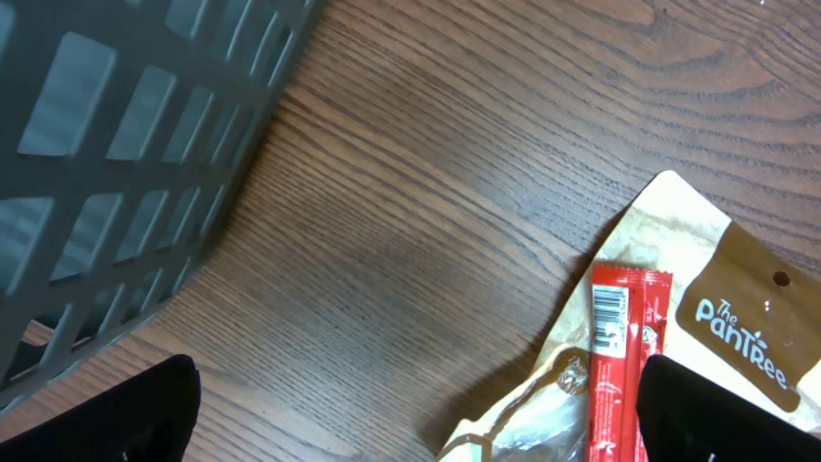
Q1. Is the pixel column number of the snack bag seen at <742, 331> lower than that of the image's centre column?
A1. no

Q2. Where should a text box go to avoid covering the snack bag seen at <742, 331>, right or left?
A2. left

Q3. In a 180-degree rotated copy of this photo, is the gripper to the left of the red stick pack seen at <631, 290>?
A3. no

Q4. From the camera's view, which way should the gripper move to get away from the red stick pack seen at <631, 290>: left or right?
A4. left

